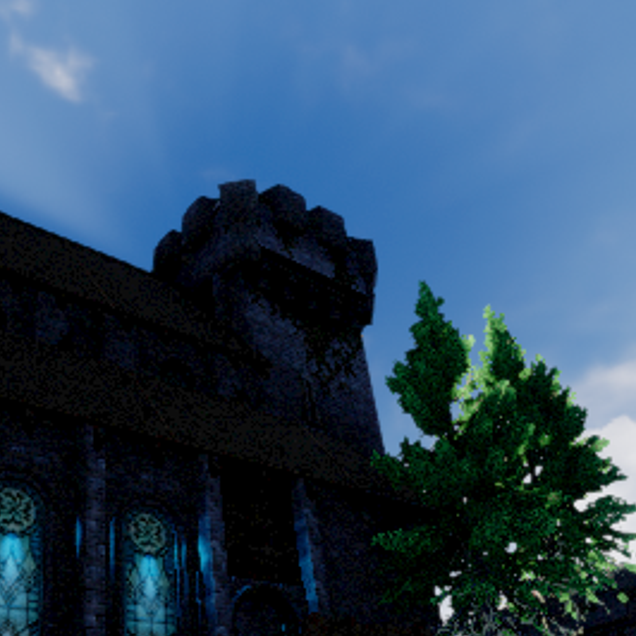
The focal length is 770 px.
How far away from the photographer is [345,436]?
27479mm

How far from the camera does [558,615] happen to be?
2123 centimetres

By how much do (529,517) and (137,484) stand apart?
345 inches

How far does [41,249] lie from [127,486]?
11337mm

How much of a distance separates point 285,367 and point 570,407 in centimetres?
970

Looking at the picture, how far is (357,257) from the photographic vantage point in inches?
1328

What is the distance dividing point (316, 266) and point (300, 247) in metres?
0.99

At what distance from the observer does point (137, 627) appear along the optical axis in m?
14.5

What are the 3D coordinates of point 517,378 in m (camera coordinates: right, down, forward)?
(6.72, 2.18, 26.29)

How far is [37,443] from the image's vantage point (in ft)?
50.4

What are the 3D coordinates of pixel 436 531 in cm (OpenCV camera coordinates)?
(289, 524, 1824)

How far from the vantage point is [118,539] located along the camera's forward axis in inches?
603

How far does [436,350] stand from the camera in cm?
2147

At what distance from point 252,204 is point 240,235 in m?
1.36

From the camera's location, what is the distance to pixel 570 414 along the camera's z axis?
24003mm

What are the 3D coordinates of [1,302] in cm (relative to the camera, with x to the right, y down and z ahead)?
(-853, -36, 2049)

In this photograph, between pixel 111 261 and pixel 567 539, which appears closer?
pixel 567 539

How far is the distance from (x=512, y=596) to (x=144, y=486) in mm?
9078

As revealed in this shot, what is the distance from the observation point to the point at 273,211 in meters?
31.2
